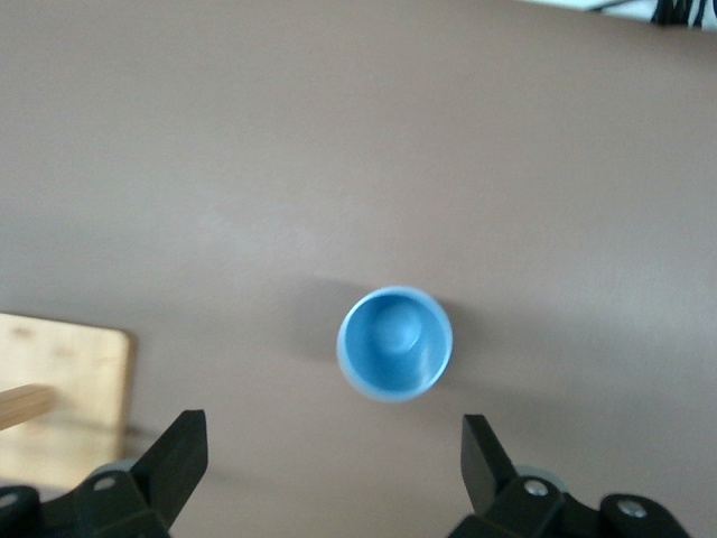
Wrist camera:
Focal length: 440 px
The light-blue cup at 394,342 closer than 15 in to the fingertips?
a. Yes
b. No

a

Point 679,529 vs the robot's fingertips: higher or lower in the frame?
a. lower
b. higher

a

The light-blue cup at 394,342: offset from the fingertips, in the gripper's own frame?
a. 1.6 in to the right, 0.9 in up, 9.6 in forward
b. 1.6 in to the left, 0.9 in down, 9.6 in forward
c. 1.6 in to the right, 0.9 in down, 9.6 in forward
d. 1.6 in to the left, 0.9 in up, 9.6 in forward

c

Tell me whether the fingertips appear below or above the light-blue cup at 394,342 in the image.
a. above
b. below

b

